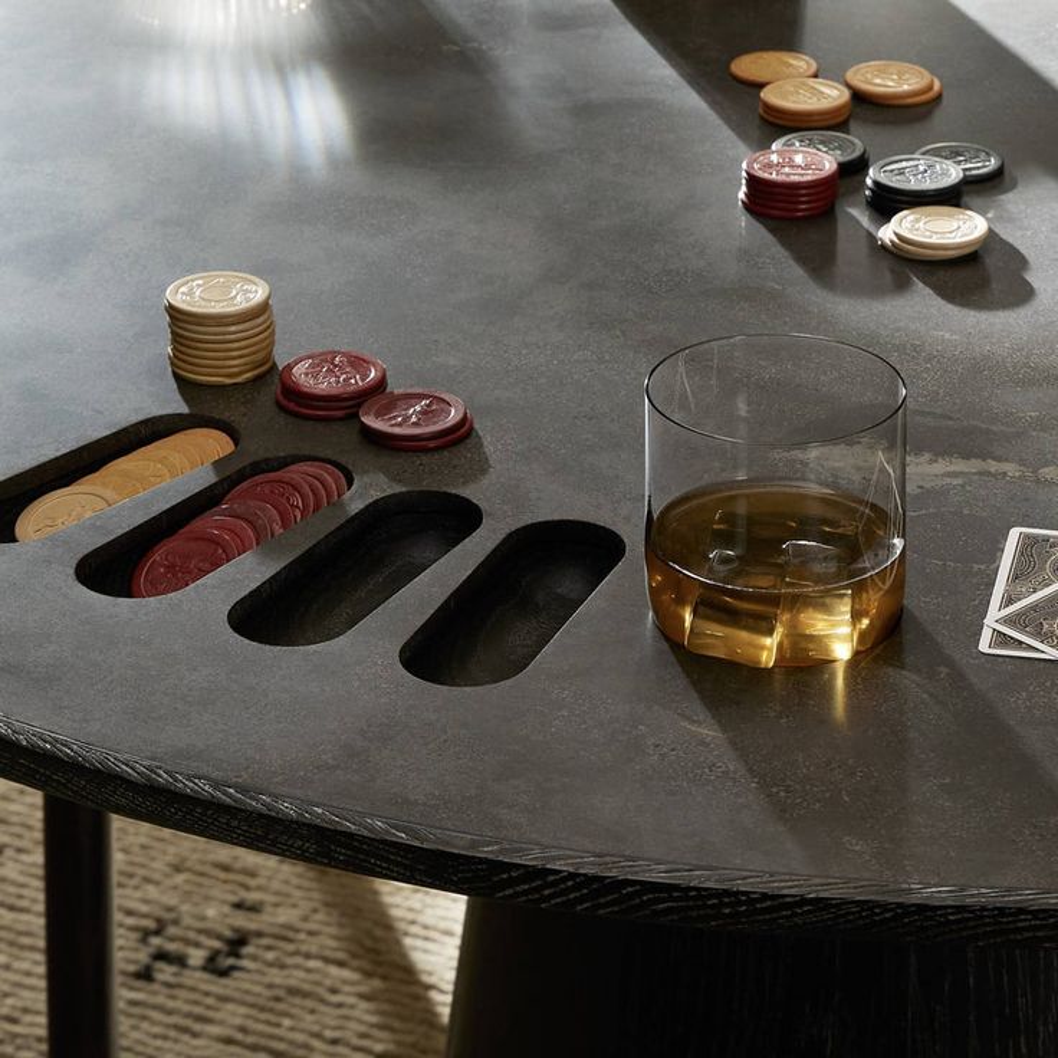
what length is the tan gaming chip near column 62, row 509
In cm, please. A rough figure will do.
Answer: 4 cm
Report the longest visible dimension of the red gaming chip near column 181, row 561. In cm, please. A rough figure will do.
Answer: 4 cm
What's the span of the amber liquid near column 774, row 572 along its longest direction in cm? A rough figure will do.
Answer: 8 cm
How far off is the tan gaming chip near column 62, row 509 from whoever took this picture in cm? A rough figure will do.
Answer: 96 cm
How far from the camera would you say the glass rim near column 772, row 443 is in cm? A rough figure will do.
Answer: 92 cm
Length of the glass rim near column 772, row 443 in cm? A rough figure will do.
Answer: 8 cm
